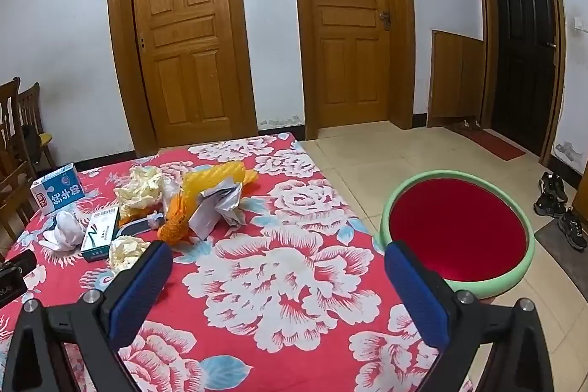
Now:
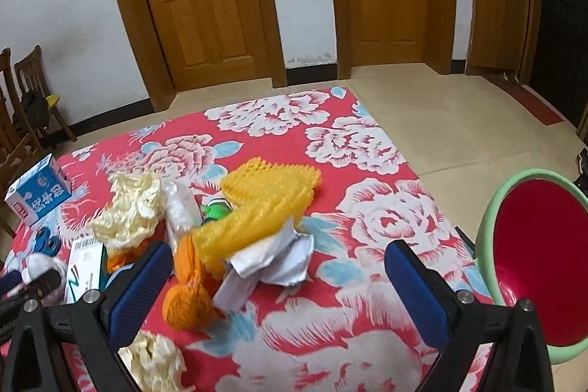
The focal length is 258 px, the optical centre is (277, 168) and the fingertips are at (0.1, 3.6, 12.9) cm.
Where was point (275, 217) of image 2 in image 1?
[223, 175]
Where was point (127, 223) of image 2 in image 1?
[140, 191]
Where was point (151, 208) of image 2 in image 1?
[156, 184]
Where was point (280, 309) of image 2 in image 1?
[227, 238]
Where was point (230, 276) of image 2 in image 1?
[200, 207]
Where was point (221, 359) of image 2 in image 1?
[188, 264]
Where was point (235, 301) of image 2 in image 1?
[201, 228]
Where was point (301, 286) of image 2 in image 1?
[240, 227]
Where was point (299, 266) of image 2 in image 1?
[234, 199]
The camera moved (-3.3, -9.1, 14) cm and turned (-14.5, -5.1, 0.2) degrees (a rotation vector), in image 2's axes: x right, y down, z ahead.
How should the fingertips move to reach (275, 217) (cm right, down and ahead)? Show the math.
Same point in image 1: (223, 175)
Lens distortion: small
Corrected for the turn = (223, 175) rotated by (14.5, 5.1, -0.2) degrees = (246, 109)
Parallax in y = 109 − 217 = -108 px
Pixels from centre = 109 − 168 = -59 px
Depth = (focal length × move down − pixels from centre × move ahead) / parallax = (258 × (-9.1) − (-59) × 14) / (-108) = (-2347.8 − (-826)) / (-108) = -1521.8 / (-108) = 14.1 cm
Right of the camera = (x − centre x) × depth / focal length = (275 − 277) × 14.1 / 258 = -0.1 cm
Down from the camera = (y − centre y) × depth / focal length = (217 − 168) × 14.1 / 258 = 2.7 cm
Offset = (right, down, depth) − fingertips = (-0.1, 2.7, 14.1) − (0.1, 3.6, 12.9) = (-0.2, -0.9, 1.2) cm
Between the fingers? maybe
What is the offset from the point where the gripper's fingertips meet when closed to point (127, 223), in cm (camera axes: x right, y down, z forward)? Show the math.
Same point in image 1: (140, 191)
Lens distortion: large, but it has little effect on this depth
Corrected for the turn = (140, 191) rotated by (14.5, 5.1, -0.2) degrees = (167, 126)
Parallax in y = 126 − 223 = -97 px
Pixels from centre = 126 − 168 = -42 px
Depth = (focal length × move down − pixels from centre × move ahead) / parallax = (258 × (-9.1) − (-42) × 14) / (-97) = (-2347.8 − (-588)) / (-97) = -1759.8 / (-97) = 18.1 cm
Right of the camera ≈ -12.2 cm
Down from the camera ≈ 4.4 cm
Offset = (right, down, depth) − fingertips = (-12.2, 4.4, 18.1) − (0.1, 3.6, 12.9) = (-12.3, 0.8, 5.2) cm
Between the fingers? no
